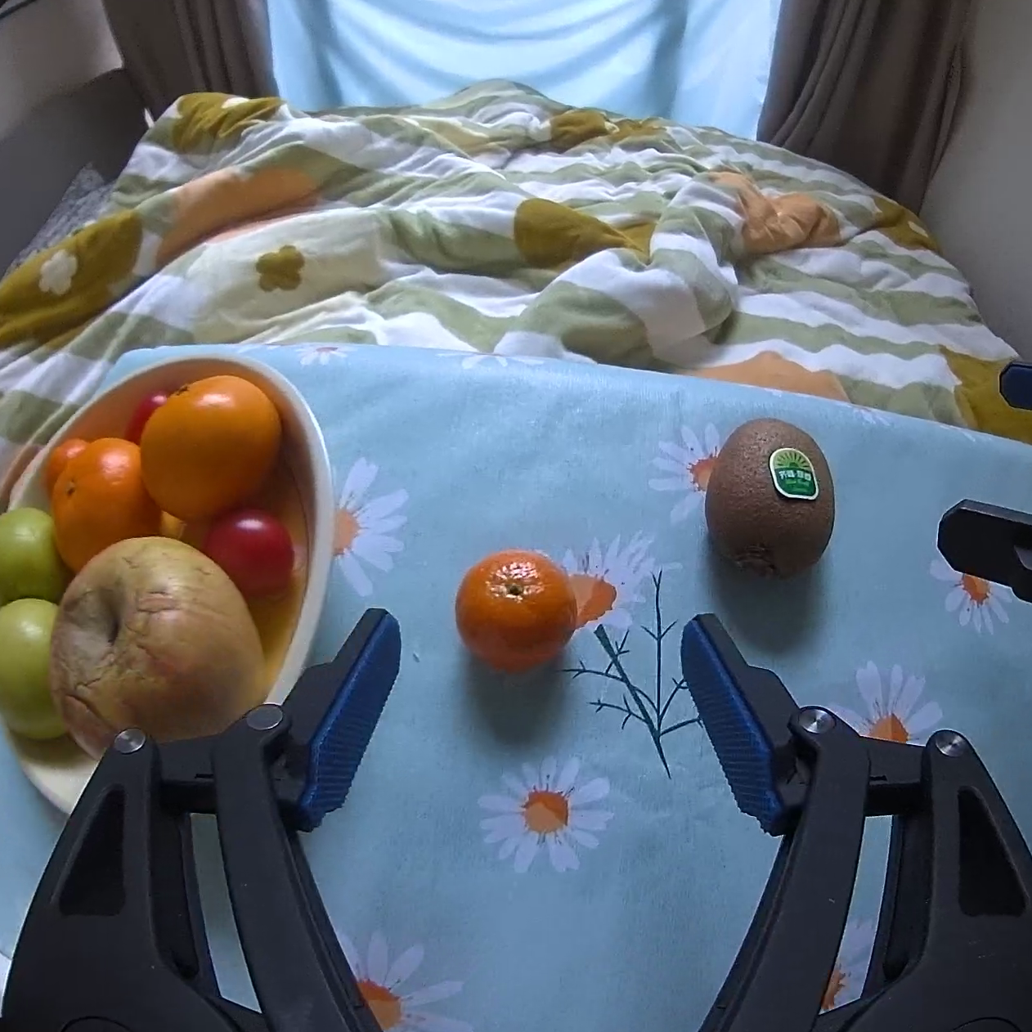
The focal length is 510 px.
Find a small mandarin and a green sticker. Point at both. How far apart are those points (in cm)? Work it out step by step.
Small mandarin: at (515, 611), depth ≈ 13.9 cm
Green sticker: at (795, 475), depth ≈ 15.7 cm
Gap across the image ≈ 10.1 cm
Depth gap = 15.7 − 13.9 = 1.8 cm
Straight-line distance = √(gap across the image² + depth gap²) = √(10.1² + 1.8²) = 10.3 cm
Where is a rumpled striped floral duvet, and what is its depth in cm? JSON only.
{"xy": [506, 234], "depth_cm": 54.2}
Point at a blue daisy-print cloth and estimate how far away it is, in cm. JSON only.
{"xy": [547, 846], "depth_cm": 12.8}
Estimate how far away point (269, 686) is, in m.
0.12
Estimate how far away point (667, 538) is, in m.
0.18
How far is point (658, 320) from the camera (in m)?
0.43
